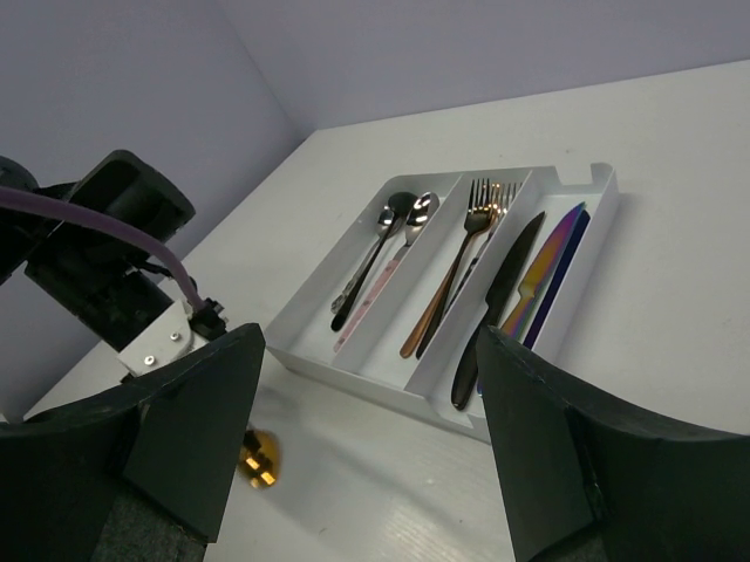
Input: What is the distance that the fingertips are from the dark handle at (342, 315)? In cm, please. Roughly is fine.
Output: 32 cm.
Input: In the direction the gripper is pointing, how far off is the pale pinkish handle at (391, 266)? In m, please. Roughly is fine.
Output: 0.24 m.
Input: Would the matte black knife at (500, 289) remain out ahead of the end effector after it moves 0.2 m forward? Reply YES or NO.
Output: NO.
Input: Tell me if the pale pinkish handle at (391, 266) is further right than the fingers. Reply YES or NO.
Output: YES.
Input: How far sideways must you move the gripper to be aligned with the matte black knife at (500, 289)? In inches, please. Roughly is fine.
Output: 4 in to the right.
